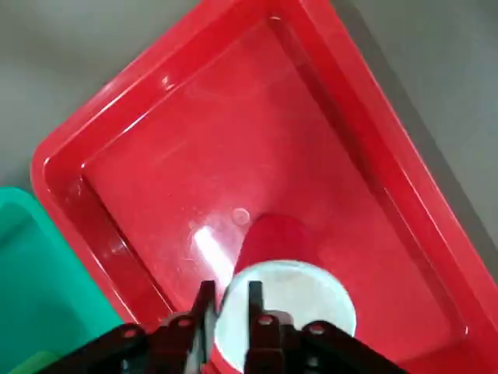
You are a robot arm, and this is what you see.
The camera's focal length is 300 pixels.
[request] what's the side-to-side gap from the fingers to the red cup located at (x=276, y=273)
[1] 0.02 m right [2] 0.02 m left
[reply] [1]
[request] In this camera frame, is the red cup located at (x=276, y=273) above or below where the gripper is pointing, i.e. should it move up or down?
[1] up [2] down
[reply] [1]
